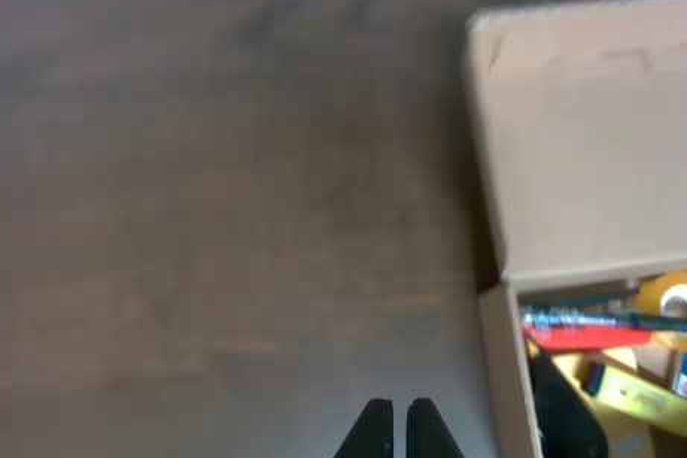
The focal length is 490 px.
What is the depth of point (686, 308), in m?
0.346
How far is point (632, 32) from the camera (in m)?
0.267
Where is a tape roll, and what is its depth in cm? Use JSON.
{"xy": [677, 290], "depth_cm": 34.2}
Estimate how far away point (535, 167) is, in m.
0.274
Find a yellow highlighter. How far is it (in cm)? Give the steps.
Location: (617, 388)
Endpoints: (657, 426), (673, 392)
Apparent size = sqrt((673 - 657)^2 + (426 - 392)^2) = 38 px
Physical size: about 2.5 cm
Distance from the camera = focal length * physical size / apparent size = 490 * 2.5 / 38 = 32.2 cm
